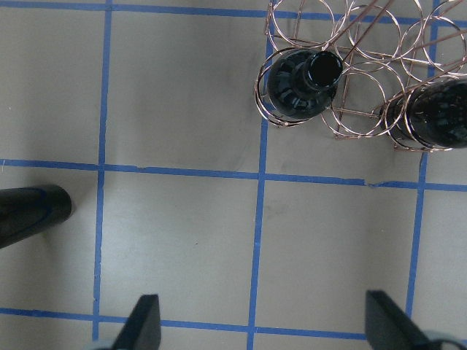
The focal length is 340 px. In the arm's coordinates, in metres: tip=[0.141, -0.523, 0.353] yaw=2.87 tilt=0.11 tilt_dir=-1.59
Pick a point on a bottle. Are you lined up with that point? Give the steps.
Bottle: pixel (303, 76)
Going straight down, the gripper lands at: (250, 211)
Gap right in the picture ≈ 0.041 m
Gap up in the picture ≈ 0.133 m
Picture right, in the arm's axes = (cos(yaw), sin(yaw)) = (cos(2.87), sin(2.87)) = (-0.963, 0.268)
Picture up, in the arm's axes = (-sin(yaw), cos(yaw)) = (-0.268, -0.963)
Move = gap right · picture right + gap up · picture up = 0.041 · (-0.963, 0.268) + 0.133 · (-0.268, -0.963) = (-0.075, -0.117) m
Target = tip + move = (0.141, -0.523) + (-0.075, -0.117) = (0.066, -0.640) m
Length of the move = √((-0.075)² + (-0.117)²) = 0.139 m
Lined up (within 0.02 m)? 0.139 ≥ 0.02, so no
